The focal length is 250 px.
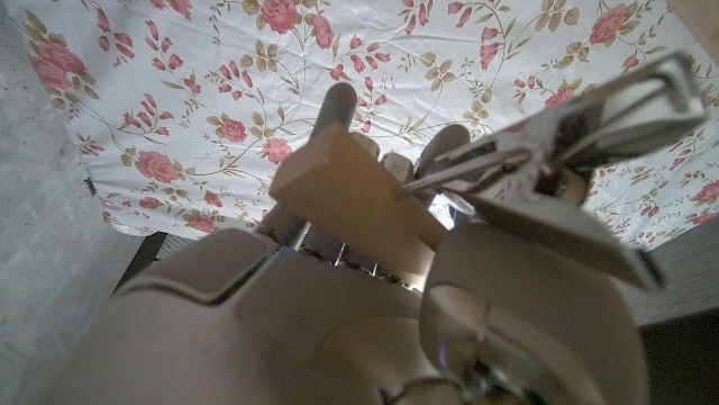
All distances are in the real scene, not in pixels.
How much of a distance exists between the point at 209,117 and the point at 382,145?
1.121 feet

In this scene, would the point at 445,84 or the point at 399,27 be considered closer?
the point at 399,27

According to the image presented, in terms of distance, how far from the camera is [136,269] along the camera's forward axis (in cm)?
121.1

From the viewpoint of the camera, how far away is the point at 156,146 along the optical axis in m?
0.52

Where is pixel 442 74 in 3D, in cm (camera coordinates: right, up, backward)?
(13.6, 21.9, -43.5)

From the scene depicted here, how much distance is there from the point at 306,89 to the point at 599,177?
70.5 cm

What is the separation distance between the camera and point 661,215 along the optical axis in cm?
71.4

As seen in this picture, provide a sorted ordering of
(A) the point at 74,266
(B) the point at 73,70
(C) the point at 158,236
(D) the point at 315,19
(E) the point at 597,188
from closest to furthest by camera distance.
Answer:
(D) the point at 315,19
(B) the point at 73,70
(E) the point at 597,188
(A) the point at 74,266
(C) the point at 158,236

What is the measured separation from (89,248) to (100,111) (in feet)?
2.27

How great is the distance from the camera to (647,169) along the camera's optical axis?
598 millimetres

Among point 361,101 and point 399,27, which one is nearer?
point 399,27

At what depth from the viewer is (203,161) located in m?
0.55

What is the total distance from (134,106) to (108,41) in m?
0.10

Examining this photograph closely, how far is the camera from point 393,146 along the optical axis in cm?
52.9

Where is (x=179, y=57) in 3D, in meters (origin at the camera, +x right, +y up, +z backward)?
(-0.304, 0.233, -0.411)

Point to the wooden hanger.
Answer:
[349,185]

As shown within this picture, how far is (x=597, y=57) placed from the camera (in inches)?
16.67

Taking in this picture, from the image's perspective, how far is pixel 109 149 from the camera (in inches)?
20.63
